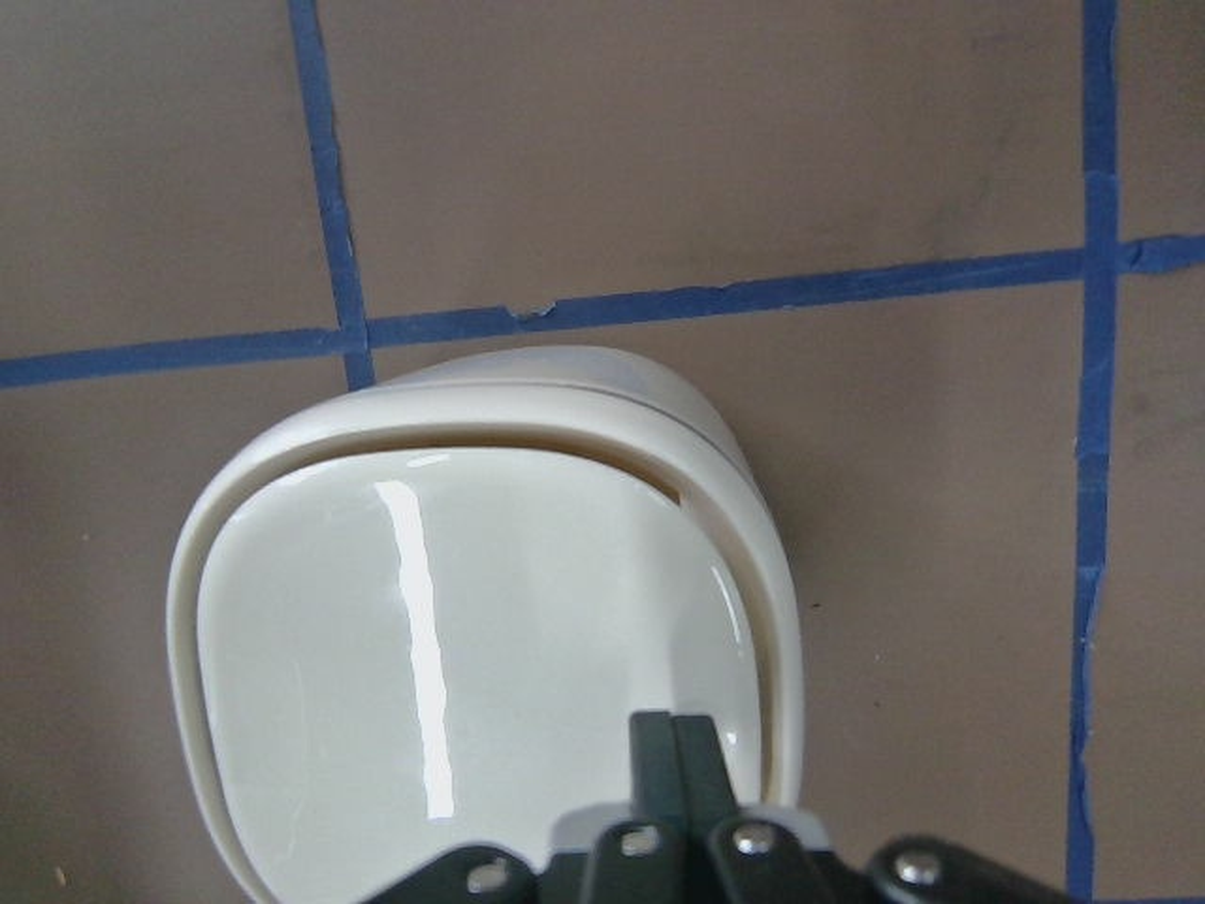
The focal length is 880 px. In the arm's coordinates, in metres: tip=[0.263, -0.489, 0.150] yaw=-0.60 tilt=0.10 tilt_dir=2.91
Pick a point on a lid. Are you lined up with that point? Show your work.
Lid: pixel (473, 660)
Where the gripper would land: (680, 557)
Gap right in the picture ≈ -0.037 m
Gap up in the picture ≈ 0.018 m (measured parallel to the ground, though from here the point appears below the landing spot)
Picture right, in the arm's axes = (cos(yaw), sin(yaw)) = (cos(-0.60), sin(-0.60)) = (0.825, -0.565)
Picture up, in the arm's axes = (-sin(yaw), cos(yaw)) = (0.565, 0.825)
Move = gap right × picture right + gap up × picture up = -0.037 × (0.825, -0.565) + 0.018 × (0.565, 0.825) = (-0.020, 0.036) m
Target = tip + move = (0.263, -0.489) + (-0.020, 0.036) = (0.243, -0.453) m
Distance to move = √((-0.020)² + 0.036²) = 0.041 m
Lined up (within 0.02 m)? 0.041 ≥ 0.02, so no
